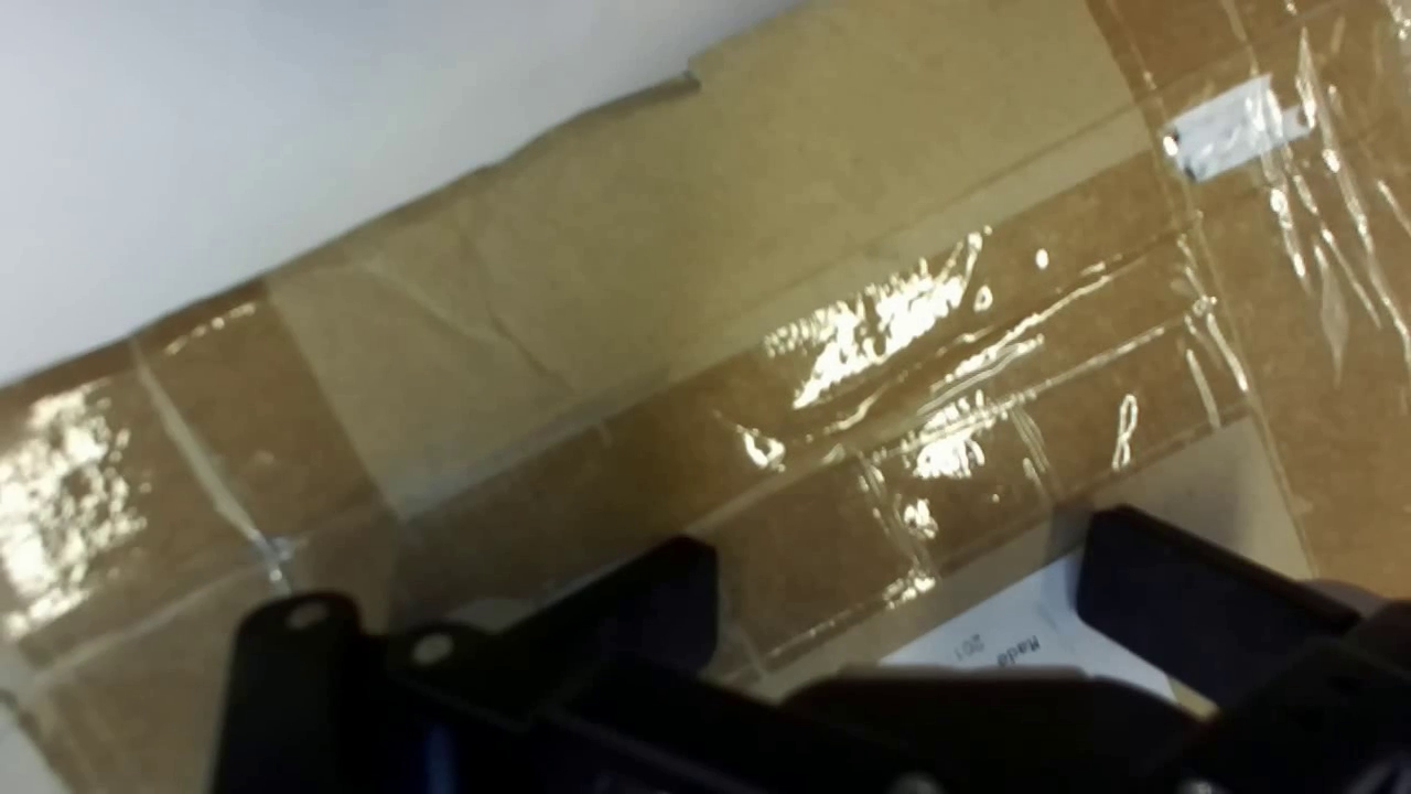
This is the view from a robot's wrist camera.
(1) the printed white label @ [1237, 125], width
Measure in cm.
Solution: 1.3 centimetres
(2) Can you estimate how long the printed white label @ [1237, 125] is? Measure in cm.
Solution: 2.3 centimetres
(3) From the camera, how far is the printed white label @ [1237, 125]? Measure in cm.
Solution: 15.0 centimetres
